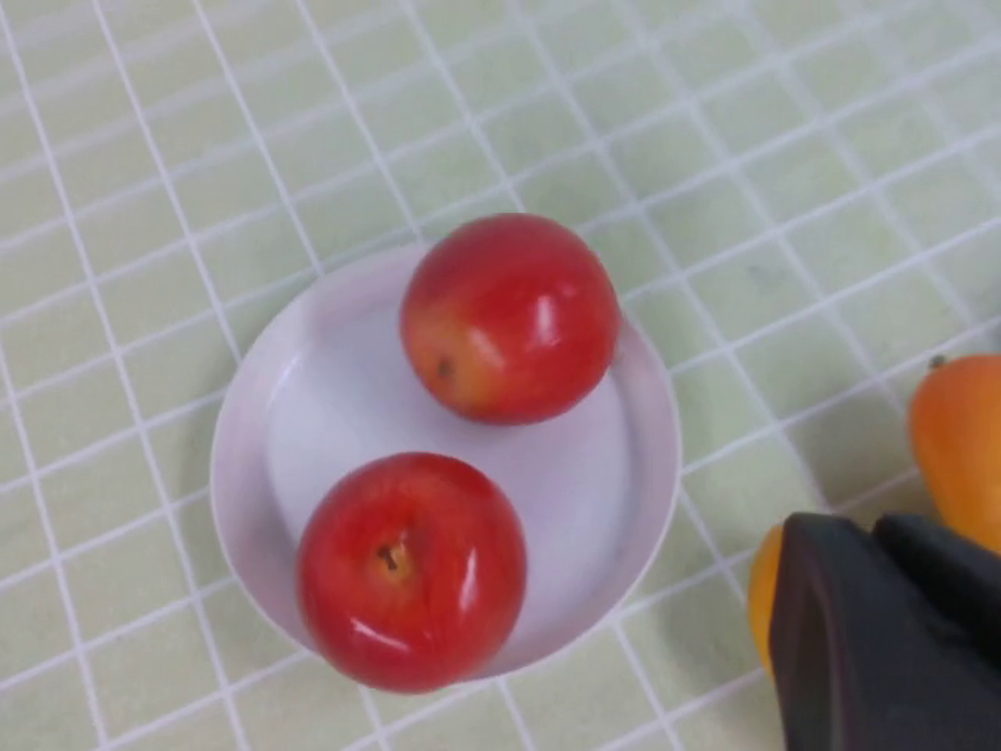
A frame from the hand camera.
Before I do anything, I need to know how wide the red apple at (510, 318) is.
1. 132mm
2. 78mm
2
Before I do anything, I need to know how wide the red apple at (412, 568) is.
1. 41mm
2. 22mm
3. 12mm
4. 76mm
4
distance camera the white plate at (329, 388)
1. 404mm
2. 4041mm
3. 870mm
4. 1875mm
1
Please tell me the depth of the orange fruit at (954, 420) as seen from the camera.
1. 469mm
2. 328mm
2
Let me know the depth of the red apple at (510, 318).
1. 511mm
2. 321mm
2
